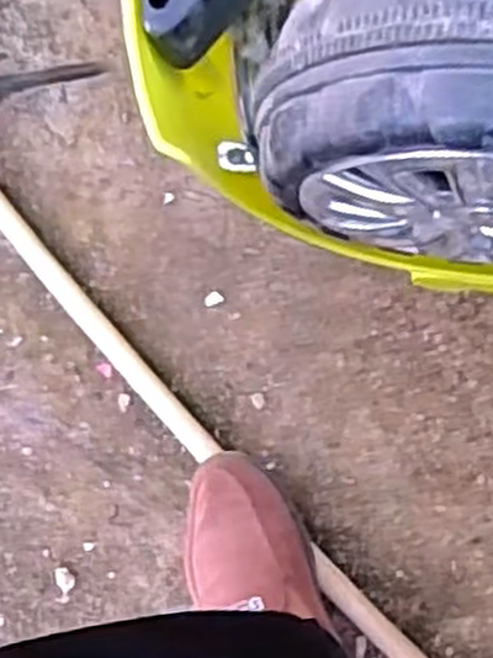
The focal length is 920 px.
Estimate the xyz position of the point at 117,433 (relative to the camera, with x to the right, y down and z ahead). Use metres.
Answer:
(-0.109, 0.091, 0.788)

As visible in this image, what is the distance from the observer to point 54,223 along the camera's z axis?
81.8 cm

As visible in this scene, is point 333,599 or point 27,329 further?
point 27,329

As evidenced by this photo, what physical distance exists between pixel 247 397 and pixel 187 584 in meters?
0.161

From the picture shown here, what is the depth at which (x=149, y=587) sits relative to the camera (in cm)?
76.1

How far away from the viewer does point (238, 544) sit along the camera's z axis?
0.687 metres

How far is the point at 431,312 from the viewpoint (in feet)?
2.405

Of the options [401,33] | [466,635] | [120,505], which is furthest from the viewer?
[120,505]

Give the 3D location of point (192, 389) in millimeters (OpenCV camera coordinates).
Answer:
(-44, 53, 778)

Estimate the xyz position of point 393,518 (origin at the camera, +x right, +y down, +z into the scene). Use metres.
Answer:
(0.118, 0.152, 0.717)

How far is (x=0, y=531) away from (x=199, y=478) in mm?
193

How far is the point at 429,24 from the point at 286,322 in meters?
0.506

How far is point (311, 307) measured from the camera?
0.760 m

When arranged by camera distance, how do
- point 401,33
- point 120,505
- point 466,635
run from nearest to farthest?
point 401,33, point 466,635, point 120,505

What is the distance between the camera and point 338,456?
0.740 m

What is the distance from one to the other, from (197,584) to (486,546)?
0.231 metres

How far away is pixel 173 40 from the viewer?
1.198 ft

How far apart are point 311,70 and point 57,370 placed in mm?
553

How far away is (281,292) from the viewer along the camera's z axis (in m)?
0.769

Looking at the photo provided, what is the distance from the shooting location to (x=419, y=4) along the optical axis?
27.3 centimetres

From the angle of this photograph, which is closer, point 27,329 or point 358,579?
point 358,579

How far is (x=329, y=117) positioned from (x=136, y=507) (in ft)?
1.767
